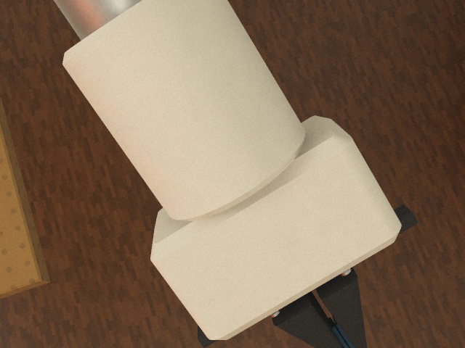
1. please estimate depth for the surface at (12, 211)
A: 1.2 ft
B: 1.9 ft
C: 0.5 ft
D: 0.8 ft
B
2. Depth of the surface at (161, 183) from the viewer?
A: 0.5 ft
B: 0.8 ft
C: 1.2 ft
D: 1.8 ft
B
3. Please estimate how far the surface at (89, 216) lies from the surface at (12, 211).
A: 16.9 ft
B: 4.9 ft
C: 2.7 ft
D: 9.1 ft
C
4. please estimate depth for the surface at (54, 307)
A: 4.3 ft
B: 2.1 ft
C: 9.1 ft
A
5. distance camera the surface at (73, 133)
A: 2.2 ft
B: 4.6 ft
B
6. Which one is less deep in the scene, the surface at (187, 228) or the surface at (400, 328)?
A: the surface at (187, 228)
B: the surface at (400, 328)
A
